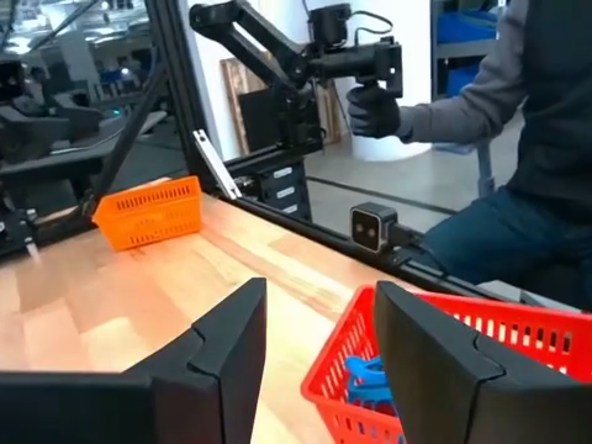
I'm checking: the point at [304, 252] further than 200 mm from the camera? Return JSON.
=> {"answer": true}
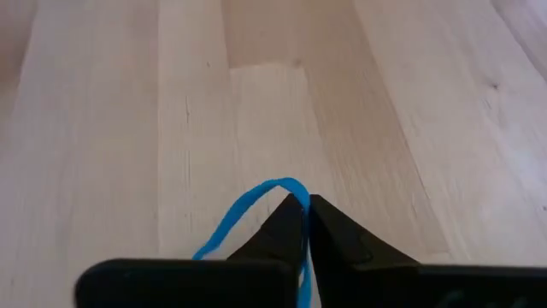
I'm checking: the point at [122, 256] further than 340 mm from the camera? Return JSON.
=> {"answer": false}
